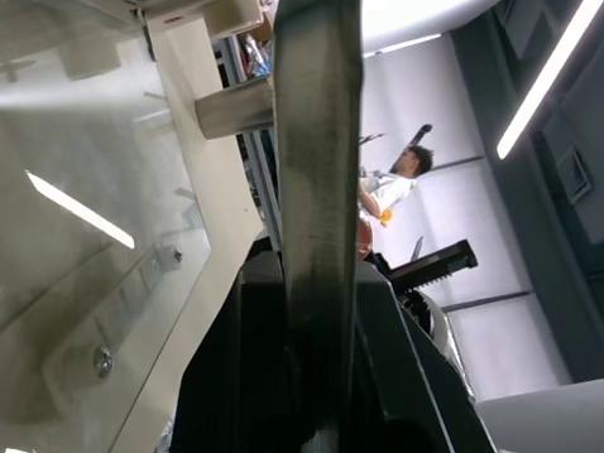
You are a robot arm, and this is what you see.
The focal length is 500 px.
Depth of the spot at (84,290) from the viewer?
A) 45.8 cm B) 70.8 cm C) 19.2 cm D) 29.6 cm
C
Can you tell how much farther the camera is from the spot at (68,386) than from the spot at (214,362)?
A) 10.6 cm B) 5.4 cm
A
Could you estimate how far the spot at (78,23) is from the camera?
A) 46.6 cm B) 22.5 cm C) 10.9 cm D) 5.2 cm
B
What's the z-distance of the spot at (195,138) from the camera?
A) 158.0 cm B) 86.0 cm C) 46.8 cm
C
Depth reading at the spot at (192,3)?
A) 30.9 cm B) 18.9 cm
A
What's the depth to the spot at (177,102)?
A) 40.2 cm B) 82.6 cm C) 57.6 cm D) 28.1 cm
A
